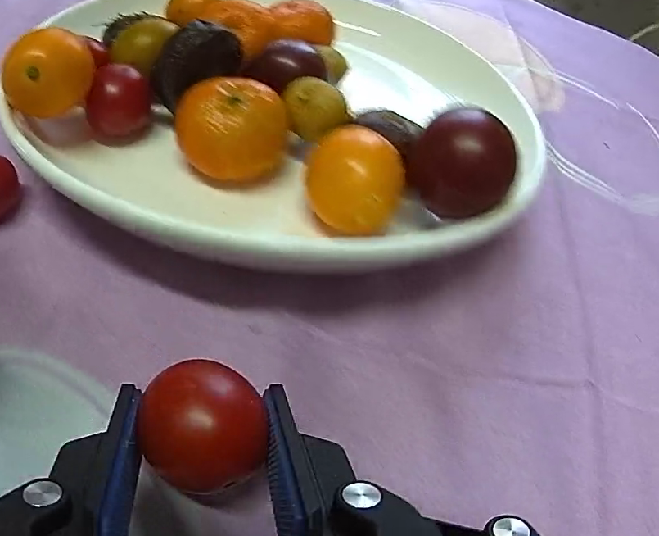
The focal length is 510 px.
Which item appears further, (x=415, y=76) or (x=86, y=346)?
(x=415, y=76)

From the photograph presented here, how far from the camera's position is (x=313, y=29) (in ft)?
0.815

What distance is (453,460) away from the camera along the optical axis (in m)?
0.143

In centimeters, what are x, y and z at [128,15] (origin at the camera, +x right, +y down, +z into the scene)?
(-11.1, -15.2, 25.6)

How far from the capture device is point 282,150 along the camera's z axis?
0.603ft

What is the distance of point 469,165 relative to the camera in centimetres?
16.3

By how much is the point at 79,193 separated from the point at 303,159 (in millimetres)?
100

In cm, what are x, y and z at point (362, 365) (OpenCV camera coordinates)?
(1.1, 3.0, 15.8)

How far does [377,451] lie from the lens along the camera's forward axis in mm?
140

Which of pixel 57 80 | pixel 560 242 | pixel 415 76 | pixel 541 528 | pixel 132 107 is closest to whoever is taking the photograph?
pixel 541 528

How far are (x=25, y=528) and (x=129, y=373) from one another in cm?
8.2

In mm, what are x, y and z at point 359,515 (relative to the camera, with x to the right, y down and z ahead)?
(7, 39, 75)

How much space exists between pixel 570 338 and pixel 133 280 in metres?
0.166

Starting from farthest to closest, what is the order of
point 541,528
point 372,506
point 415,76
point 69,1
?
point 69,1 → point 415,76 → point 541,528 → point 372,506

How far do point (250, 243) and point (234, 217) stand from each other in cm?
4.9

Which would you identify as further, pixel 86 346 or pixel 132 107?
pixel 132 107

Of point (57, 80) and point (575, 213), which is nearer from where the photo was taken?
point (57, 80)

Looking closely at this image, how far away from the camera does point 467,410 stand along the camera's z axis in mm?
156

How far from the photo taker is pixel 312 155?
173 mm

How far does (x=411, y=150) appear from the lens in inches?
7.08

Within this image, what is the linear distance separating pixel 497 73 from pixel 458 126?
0.123 metres

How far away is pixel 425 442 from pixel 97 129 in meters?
0.171

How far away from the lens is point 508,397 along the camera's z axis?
0.162 metres
